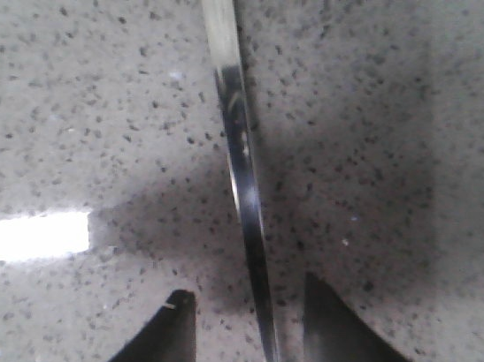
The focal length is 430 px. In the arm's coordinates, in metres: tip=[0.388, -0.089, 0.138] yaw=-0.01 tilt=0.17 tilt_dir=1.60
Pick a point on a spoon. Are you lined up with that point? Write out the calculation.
Spoon: pixel (216, 30)
Where the gripper would land: (254, 283)
Gap right in the image ≈ -0.010 m
Gap up in the image ≈ 0.078 m
Image right, in the arm's axes = (cos(yaw), sin(yaw)) = (cos(-0.01), sin(-0.01)) = (1.000, -0.010)
Image up, in the arm's axes = (-sin(yaw), cos(yaw)) = (0.010, 1.000)
Move = gap right · image right + gap up · image up = -0.010 · (1.000, -0.010) + 0.078 · (0.010, 1.000) = (-0.009, 0.078) m
Target = tip + move = (0.388, -0.089) + (-0.009, 0.078) = (0.379, -0.011) m
Length of the move = √((-0.009)² + 0.078²) = 0.079 m
Lined up (within 0.02 m)? 0.079 ≥ 0.02, so no
